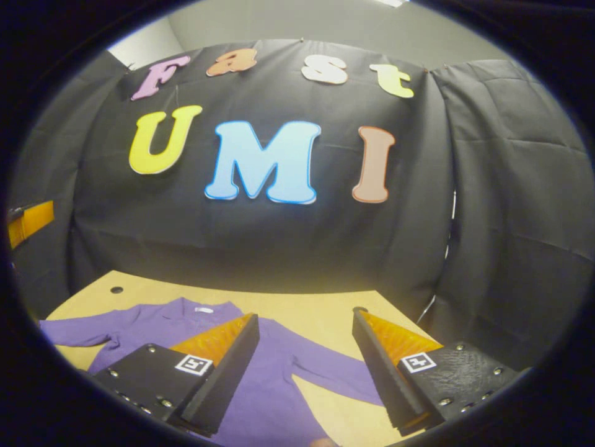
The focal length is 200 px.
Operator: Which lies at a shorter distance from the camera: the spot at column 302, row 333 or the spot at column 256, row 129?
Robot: The spot at column 302, row 333
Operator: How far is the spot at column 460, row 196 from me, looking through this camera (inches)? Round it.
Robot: 23 inches
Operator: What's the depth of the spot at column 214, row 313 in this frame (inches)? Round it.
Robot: 18 inches
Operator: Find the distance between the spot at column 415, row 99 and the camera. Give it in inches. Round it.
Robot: 23 inches
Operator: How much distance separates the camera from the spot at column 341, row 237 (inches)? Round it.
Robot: 26 inches
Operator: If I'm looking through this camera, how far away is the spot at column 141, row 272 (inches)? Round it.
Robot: 23 inches
